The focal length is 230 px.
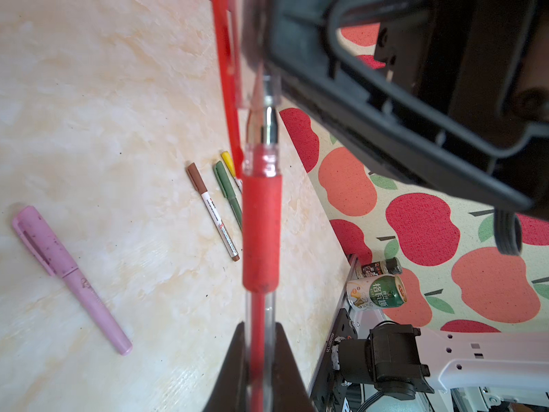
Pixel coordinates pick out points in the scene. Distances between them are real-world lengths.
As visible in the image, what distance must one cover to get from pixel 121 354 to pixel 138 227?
0.356 feet

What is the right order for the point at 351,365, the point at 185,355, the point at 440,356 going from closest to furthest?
the point at 185,355
the point at 440,356
the point at 351,365

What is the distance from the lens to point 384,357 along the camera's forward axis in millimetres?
369

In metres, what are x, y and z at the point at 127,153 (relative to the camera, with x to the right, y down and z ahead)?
(-0.169, -0.056, 0.251)

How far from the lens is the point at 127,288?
21.2 cm

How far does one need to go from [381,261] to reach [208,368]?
527 mm

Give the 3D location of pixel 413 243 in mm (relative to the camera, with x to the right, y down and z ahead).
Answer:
(356, 90, 626)

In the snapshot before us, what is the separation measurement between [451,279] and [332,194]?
34.8 cm

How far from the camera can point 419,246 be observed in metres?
0.622

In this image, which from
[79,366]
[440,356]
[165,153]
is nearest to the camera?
[79,366]

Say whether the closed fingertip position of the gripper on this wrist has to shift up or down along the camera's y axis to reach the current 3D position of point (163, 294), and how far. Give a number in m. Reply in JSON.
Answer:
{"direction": "down", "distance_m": 0.038}

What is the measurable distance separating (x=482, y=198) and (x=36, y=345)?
26.3 centimetres

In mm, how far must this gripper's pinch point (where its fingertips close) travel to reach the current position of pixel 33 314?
185

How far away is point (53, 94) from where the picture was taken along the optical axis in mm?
210

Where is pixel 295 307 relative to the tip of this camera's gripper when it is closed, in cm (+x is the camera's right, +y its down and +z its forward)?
(4.3, 11.5, 31.0)

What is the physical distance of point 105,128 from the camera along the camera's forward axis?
24.1cm

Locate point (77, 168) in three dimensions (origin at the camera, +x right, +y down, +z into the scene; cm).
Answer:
(-19.1, -3.4, 20.9)

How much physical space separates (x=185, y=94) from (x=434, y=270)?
690 mm

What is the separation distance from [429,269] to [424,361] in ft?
1.137

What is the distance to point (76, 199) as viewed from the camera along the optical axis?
20.0 centimetres

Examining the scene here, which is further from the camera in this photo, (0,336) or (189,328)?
(189,328)

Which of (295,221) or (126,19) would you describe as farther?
(295,221)

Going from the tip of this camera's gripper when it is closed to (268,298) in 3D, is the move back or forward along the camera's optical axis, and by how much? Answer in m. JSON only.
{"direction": "back", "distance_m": 0.032}

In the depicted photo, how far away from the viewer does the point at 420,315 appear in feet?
2.230

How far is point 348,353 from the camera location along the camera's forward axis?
1.358ft

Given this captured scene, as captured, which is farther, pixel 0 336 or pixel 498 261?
pixel 498 261

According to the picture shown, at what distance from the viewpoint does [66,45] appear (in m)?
0.234
